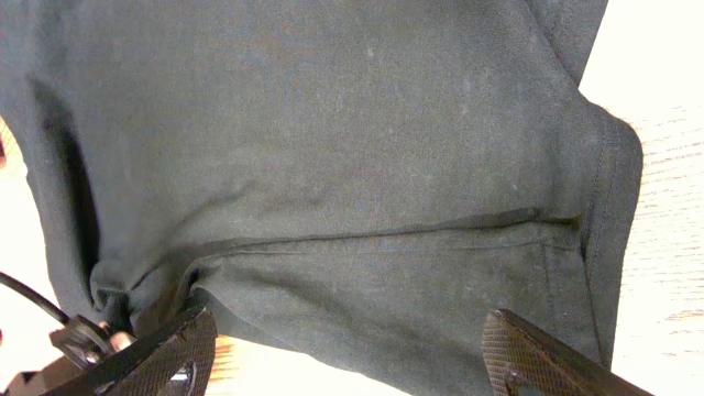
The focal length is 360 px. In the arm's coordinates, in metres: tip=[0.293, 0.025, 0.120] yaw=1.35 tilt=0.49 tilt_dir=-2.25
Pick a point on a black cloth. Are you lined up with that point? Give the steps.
Black cloth: at (341, 168)
Spot straight below the gripper: (445, 212)
Offset right in the picture ~ -0.069 m
Offset up in the picture ~ 0.020 m
Picture right, in the arm's axes = (cos(yaw), sin(yaw)) = (cos(1.35), sin(1.35)) = (0.219, 0.976)
Picture up, in the arm's axes = (-sin(yaw), cos(yaw)) = (-0.976, 0.219)
Move = offset right * picture right + offset up * picture up = -0.069 * (0.219, 0.976) + 0.020 * (-0.976, 0.219) = (-0.035, -0.063) m
Goal = tip + move = (0.293, 0.025) + (-0.035, -0.063) = (0.258, -0.038) m
Distance to move = sqrt((-0.035)**2 + (-0.063)**2) = 0.072 m
Lined up (within 0.02 m)? 0.072 >= 0.02, so no
